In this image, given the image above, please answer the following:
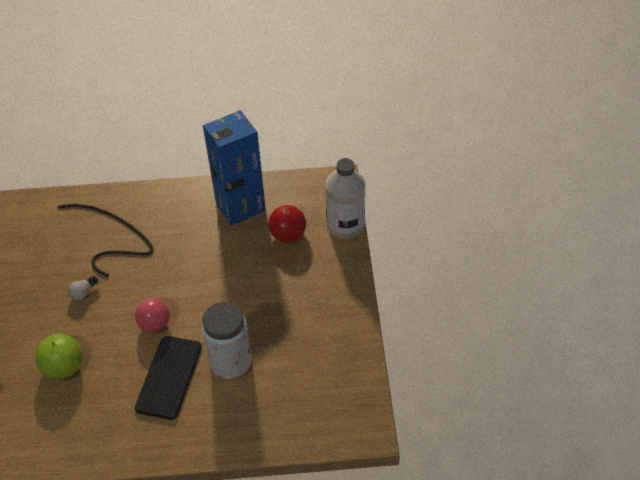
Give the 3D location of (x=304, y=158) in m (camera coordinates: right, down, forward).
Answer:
(-0.046, -0.243, 2.665)

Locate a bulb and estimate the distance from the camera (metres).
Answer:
(81, 288), 1.503 metres

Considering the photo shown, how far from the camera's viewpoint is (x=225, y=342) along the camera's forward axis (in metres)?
1.335

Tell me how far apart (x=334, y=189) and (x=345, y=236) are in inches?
4.43

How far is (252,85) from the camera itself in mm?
2875

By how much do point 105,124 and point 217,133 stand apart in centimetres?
139.6

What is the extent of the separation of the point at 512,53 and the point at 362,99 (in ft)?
1.786

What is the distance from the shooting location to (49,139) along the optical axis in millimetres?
2740

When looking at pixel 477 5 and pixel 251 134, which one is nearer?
pixel 251 134

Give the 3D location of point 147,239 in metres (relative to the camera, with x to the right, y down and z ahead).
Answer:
(-0.309, -0.001, 1.598)

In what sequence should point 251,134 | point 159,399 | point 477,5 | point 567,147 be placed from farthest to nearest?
point 477,5 → point 567,147 → point 251,134 → point 159,399

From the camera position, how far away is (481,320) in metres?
2.287

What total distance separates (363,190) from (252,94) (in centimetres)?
140.8

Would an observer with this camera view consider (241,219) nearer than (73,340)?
No

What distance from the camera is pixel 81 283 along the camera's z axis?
1.509 metres

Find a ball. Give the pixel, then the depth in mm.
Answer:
[152, 315], 1439 mm

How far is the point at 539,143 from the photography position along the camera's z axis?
2.682 meters

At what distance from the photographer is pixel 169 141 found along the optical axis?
2.723 m

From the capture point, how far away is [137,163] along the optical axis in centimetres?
266.7
